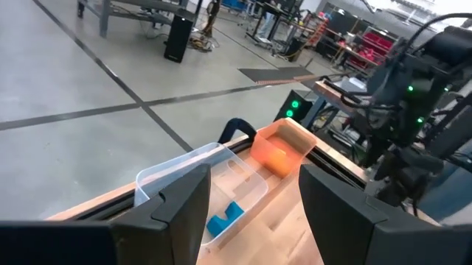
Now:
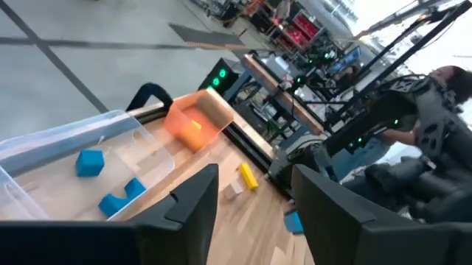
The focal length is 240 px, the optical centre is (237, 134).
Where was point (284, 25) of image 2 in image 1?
[352, 46]
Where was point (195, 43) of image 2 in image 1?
[264, 81]
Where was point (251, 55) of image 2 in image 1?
[322, 81]
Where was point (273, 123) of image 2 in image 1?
[357, 147]
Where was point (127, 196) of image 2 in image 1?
[227, 218]
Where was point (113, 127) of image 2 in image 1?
[212, 158]
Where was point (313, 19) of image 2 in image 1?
[385, 32]
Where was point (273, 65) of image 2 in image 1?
[348, 86]
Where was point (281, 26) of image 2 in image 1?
[349, 48]
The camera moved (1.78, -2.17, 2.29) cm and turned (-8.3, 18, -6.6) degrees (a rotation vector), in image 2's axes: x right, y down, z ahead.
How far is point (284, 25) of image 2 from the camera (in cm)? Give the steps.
Same point in image 1: (352, 46)
Lens distortion: small
With the camera's turn undone = (352, 46) rotated by (8.3, -18, 6.6) degrees = (284, 25)
Shift in x = 284 − 284 = 0 px, too small to triangulate
Estimated depth ≈ 536.7 cm
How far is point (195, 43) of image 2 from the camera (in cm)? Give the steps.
Same point in image 1: (264, 81)
Lens distortion: small
With the camera's turn undone = (264, 81) rotated by (8.3, -18, 6.6) degrees = (196, 41)
Shift in y = 41 − 43 = -2 px, too small to triangulate
Estimated depth ≈ 386.0 cm
